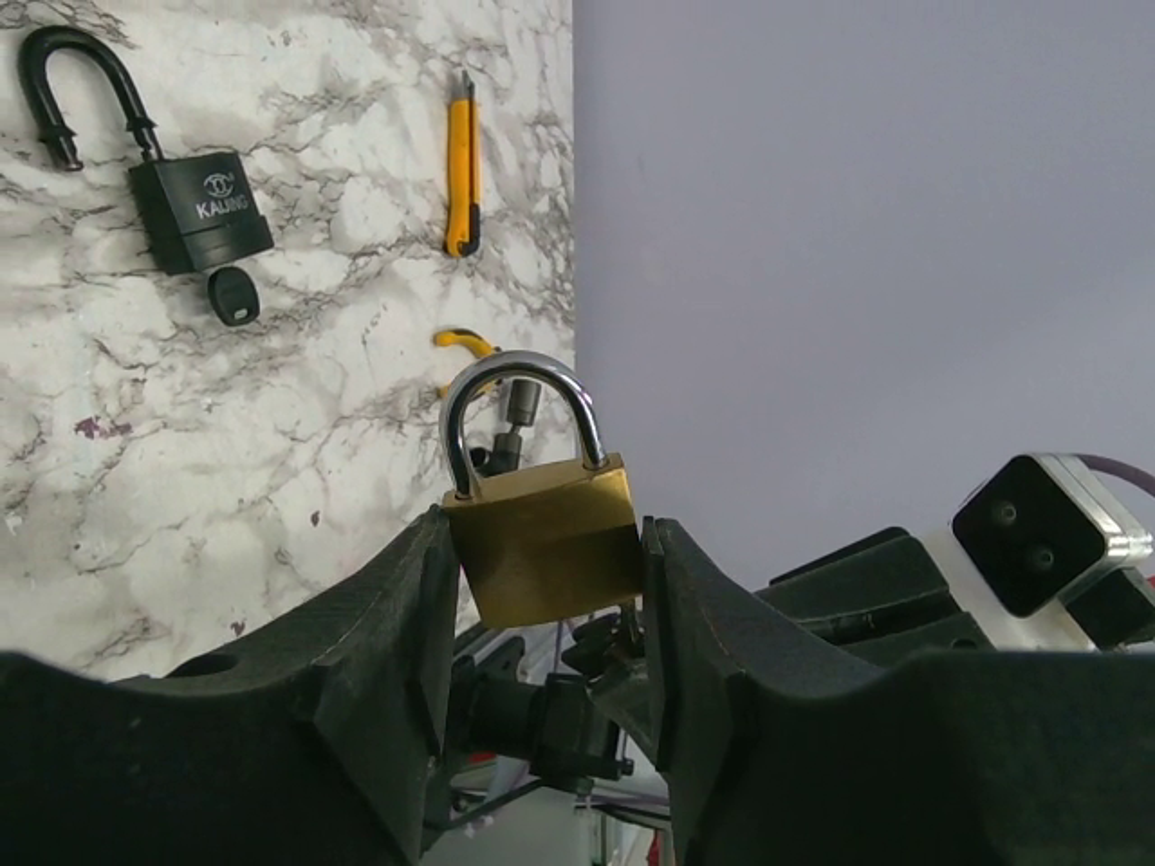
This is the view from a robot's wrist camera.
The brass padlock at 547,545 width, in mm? 36 millimetres
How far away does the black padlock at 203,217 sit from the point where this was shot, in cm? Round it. 32 centimetres
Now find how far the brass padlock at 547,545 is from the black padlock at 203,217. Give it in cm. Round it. 27 centimetres
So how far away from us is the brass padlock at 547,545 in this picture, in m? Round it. 0.14 metres
